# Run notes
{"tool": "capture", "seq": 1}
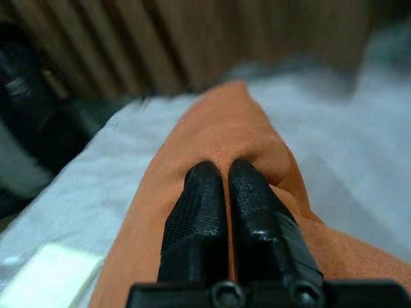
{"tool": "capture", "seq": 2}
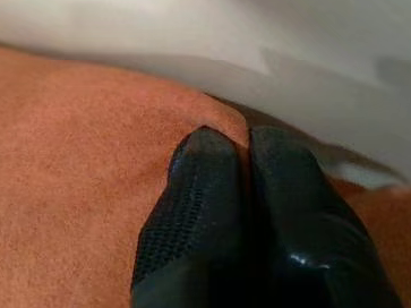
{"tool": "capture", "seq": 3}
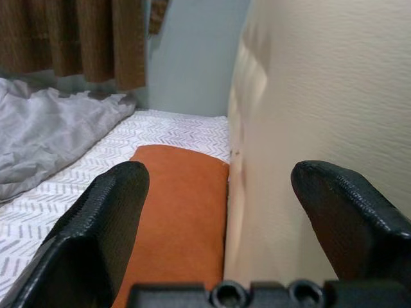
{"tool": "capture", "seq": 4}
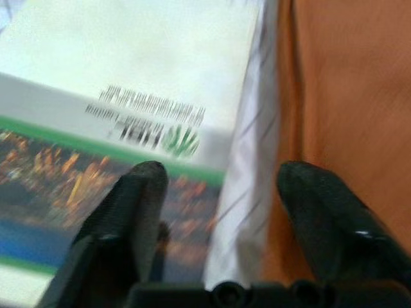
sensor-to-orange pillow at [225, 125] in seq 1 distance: 5 inches
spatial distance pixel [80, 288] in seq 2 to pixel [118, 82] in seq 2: 2 inches
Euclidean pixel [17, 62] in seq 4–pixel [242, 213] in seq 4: 7 inches
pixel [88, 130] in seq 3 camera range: 32 inches
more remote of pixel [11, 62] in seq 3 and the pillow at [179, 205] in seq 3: pixel [11, 62] in seq 3
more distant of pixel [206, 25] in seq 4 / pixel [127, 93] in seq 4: pixel [206, 25] in seq 4
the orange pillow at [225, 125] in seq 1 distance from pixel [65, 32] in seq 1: 37 inches
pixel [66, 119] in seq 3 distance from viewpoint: 35 inches
